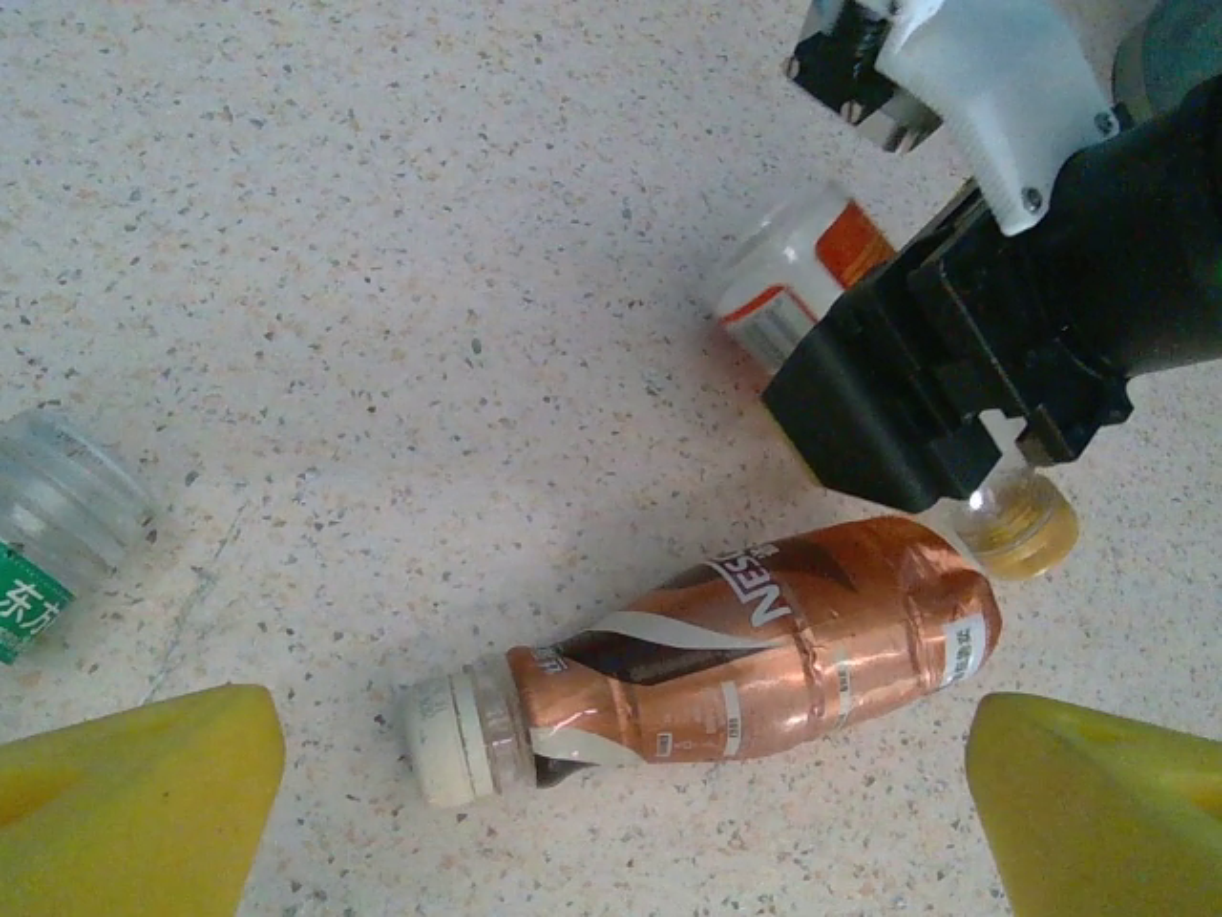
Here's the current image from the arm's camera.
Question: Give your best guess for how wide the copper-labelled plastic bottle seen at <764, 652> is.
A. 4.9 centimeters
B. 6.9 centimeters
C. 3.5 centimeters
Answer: A

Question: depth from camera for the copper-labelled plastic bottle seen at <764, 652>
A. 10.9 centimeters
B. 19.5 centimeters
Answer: B

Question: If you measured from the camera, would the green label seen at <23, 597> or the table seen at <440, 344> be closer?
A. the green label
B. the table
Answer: A

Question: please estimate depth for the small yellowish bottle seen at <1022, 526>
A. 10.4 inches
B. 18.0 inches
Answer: A

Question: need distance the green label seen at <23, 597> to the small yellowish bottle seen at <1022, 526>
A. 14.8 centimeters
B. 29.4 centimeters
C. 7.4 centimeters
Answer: B

